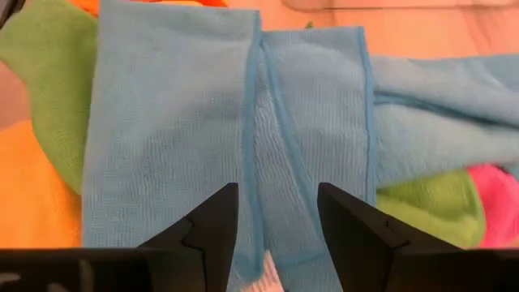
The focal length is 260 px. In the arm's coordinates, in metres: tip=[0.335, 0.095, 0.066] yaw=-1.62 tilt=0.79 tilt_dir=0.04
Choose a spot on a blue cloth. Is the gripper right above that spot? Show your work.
Blue cloth: at (212, 117)
Spot straight below the gripper: (281, 203)
Offset right in the picture: about -0.036 m
Offset up in the picture: about 0.045 m
Picture right, in the arm's axes = (cos(yaw), sin(yaw)) = (cos(-1.62), sin(-1.62)) = (-0.049, -0.999)
Picture up, in the arm's axes = (-sin(yaw), cos(yaw)) = (0.999, -0.049)
Move = offset right * picture right + offset up * picture up = -0.036 * (-0.049, -0.999) + 0.045 * (0.999, -0.049) = (0.047, 0.034) m
Target = tip + move = (0.335, 0.095) + (0.047, 0.034) = (0.382, 0.129) m
Distance to move = sqrt(0.047^2 + 0.034^2) = 0.058 m
Lined up (within 0.02 m)? 0.058 >= 0.02, so no
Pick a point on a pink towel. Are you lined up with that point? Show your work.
Pink towel: at (496, 182)
Spot straight below the gripper: (281, 203)
Offset right in the picture: about 0.117 m
Offset up in the picture: about 0.014 m
Picture right, in the arm's axes = (cos(yaw), sin(yaw)) = (cos(-1.62), sin(-1.62)) = (-0.049, -0.999)
Picture up, in the arm's axes = (-sin(yaw), cos(yaw)) = (0.999, -0.049)
Move = offset right * picture right + offset up * picture up = 0.117 * (-0.049, -0.999) + 0.014 * (0.999, -0.049) = (0.008, -0.118) m
Target = tip + move = (0.335, 0.095) + (0.008, -0.118) = (0.343, -0.023) m
Distance to move = sqrt(0.008^2 + (-0.118)^2) = 0.118 m
Lined up (within 0.02 m)? 0.118 >= 0.02, so no
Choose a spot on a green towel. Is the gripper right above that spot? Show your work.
Green towel: at (49, 33)
Spot straight below the gripper: (281, 203)
Offset right in the picture: about -0.149 m
Offset up in the picture: about 0.110 m
Picture right, in the arm's axes = (cos(yaw), sin(yaw)) = (cos(-1.62), sin(-1.62)) = (-0.049, -0.999)
Picture up, in the arm's axes = (-sin(yaw), cos(yaw)) = (0.999, -0.049)
Move = offset right * picture right + offset up * picture up = -0.149 * (-0.049, -0.999) + 0.110 * (0.999, -0.049) = (0.117, 0.143) m
Target = tip + move = (0.335, 0.095) + (0.117, 0.143) = (0.452, 0.238) m
Distance to move = sqrt(0.117^2 + 0.143^2) = 0.185 m
Lined up (within 0.02 m)? 0.185 >= 0.02, so no
